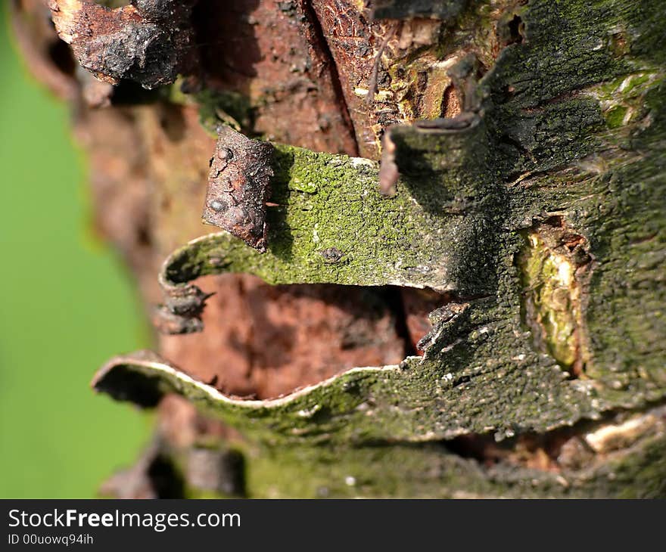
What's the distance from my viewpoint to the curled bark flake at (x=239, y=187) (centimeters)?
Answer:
~13.5cm.
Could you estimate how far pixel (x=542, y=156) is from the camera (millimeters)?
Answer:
~134mm.
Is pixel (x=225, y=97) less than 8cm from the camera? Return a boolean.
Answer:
False
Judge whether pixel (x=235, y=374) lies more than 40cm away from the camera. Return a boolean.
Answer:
False
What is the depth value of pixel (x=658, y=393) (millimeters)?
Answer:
~147mm.
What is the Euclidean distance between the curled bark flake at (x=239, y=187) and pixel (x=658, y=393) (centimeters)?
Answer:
~6.6cm.
